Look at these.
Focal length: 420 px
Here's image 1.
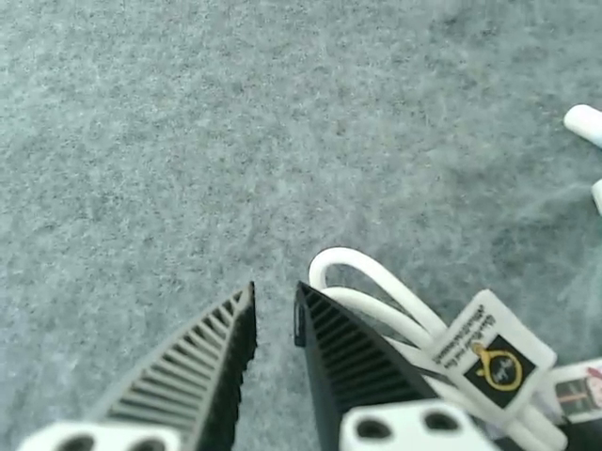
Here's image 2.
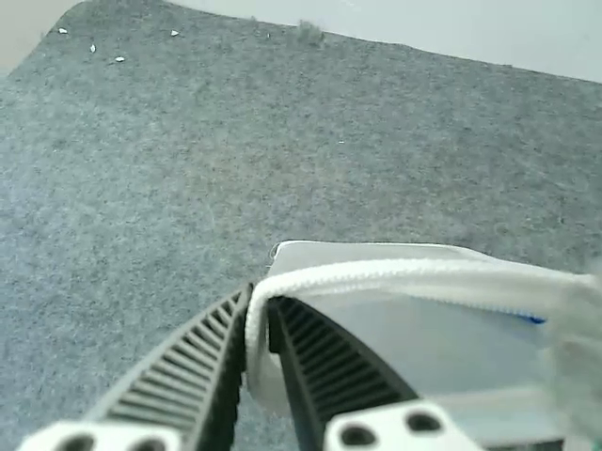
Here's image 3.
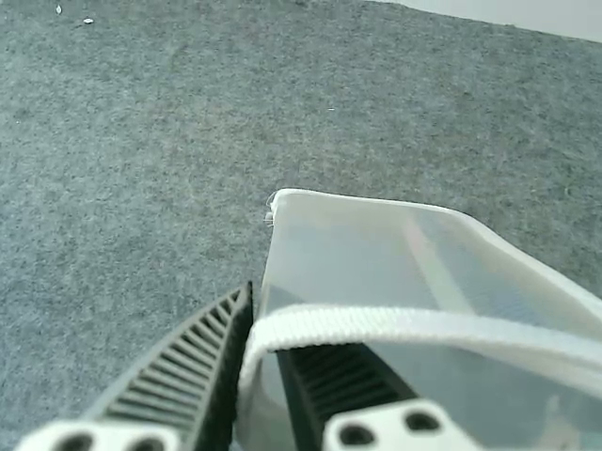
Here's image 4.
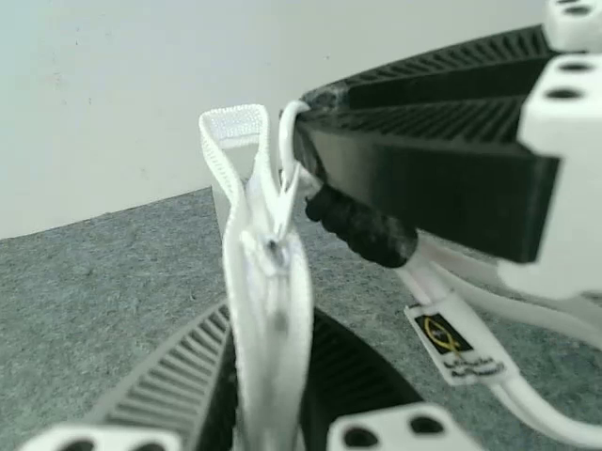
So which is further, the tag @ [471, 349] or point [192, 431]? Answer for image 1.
tag @ [471, 349]

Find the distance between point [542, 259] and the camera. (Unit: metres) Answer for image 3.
0.279

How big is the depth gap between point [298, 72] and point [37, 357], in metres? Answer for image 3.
0.118

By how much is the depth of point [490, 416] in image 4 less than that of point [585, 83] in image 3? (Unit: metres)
0.074

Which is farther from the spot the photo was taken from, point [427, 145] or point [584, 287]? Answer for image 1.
point [427, 145]

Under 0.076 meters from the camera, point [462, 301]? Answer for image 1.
no

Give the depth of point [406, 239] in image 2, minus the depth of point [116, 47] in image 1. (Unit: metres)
0.072

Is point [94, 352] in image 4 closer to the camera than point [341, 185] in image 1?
no

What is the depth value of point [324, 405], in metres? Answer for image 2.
0.084

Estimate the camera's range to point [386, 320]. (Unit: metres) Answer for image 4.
0.353

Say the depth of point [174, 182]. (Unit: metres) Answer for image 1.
0.200

